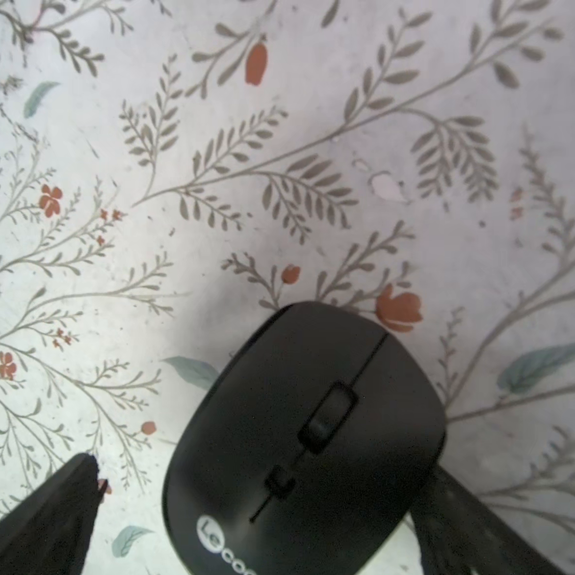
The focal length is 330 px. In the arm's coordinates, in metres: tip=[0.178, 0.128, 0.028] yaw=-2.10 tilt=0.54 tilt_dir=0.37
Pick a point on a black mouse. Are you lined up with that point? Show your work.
Black mouse: at (306, 473)
Where the gripper would land: (254, 477)
Offset right in the picture: about 0.017 m
Offset up in the picture: about 0.009 m
Picture right, in the arm's axes = (cos(yaw), sin(yaw)) = (cos(-2.10), sin(-2.10)) = (-0.505, -0.863)
Picture up, in the arm's axes = (-sin(yaw), cos(yaw)) = (0.863, -0.505)
Move = offset right * picture right + offset up * picture up = 0.017 * (-0.505, -0.863) + 0.009 * (0.863, -0.505) = (-0.001, -0.019) m
New position = tip + move = (0.178, 0.128) + (-0.001, -0.019) = (0.177, 0.109) m
Distance to move = sqrt((-0.001)^2 + (-0.019)^2) = 0.019 m
Lined up (within 0.02 m)? 0.019 < 0.02, so yes
